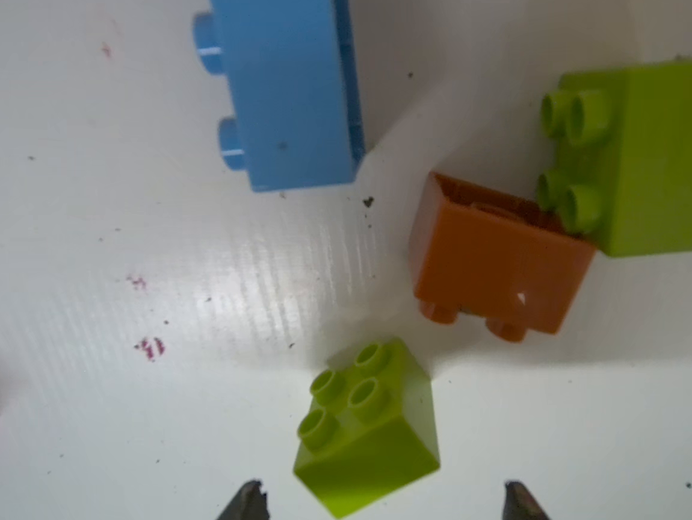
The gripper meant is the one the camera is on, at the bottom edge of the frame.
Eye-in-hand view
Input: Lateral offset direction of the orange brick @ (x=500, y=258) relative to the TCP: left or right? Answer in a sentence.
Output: Aligning the TCP with the orange brick @ (x=500, y=258) requires a shift to the right.
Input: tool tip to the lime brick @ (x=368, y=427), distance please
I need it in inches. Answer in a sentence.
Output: From the end effector fingertips to the lime brick @ (x=368, y=427) it is 0.7 in.
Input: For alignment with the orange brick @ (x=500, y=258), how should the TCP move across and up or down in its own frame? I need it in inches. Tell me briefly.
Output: Move 0.9 in right and 2.2 in up.
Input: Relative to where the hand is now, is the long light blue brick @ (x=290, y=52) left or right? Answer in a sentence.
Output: In the photo, the long light blue brick @ (x=290, y=52) is found to the left of the gripper.
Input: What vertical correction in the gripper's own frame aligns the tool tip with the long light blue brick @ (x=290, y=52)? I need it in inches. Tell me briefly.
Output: Move 3.5 in up.
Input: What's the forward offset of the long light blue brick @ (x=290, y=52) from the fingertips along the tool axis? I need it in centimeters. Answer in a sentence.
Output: The remaining forward travel before the fingers are even with the long light blue brick @ (x=290, y=52) is 1.3 cm.
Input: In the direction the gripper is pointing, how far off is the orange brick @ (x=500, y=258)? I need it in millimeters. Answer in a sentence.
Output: In the gripper's forward direction, the gap from the tips to the orange brick @ (x=500, y=258) measures 12 mm.
